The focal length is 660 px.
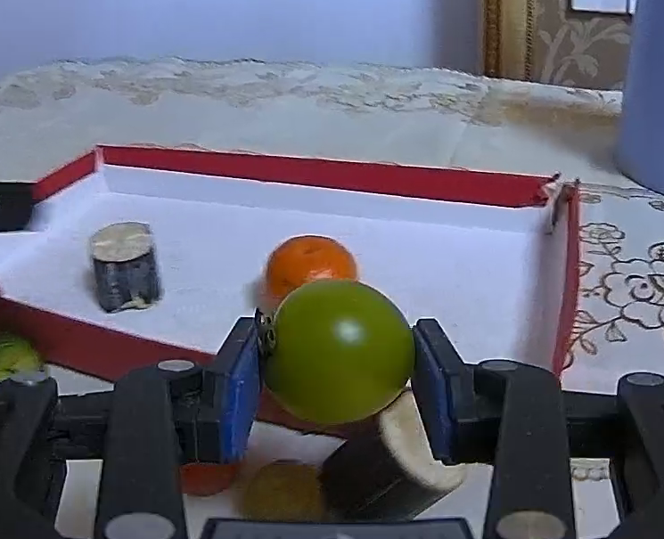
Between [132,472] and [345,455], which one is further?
[345,455]

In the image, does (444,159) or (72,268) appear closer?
(72,268)

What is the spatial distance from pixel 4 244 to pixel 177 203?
0.120m

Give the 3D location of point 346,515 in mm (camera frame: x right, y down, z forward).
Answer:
(4, 77, 198)

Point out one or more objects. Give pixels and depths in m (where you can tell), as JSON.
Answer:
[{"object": "white floor", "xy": [611, 363]}, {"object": "green tomato", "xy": [340, 353], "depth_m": 0.127}, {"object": "orange", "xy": [311, 264]}]

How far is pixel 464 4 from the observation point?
992 mm

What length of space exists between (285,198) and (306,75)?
374mm

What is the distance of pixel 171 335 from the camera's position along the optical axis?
0.307 metres

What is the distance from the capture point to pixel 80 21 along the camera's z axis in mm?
1116

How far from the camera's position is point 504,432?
7.9 cm

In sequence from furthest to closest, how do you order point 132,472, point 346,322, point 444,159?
point 444,159 > point 346,322 > point 132,472

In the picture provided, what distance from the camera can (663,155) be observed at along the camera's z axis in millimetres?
418

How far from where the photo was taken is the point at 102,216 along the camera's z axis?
42.5 cm

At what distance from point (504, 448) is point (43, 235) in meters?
0.383

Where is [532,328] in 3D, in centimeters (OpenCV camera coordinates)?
(9.3, 2.9, 30.1)

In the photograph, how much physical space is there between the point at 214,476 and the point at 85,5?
44.02 inches

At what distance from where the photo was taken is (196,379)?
0.103m

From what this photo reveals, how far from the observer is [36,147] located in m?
0.571
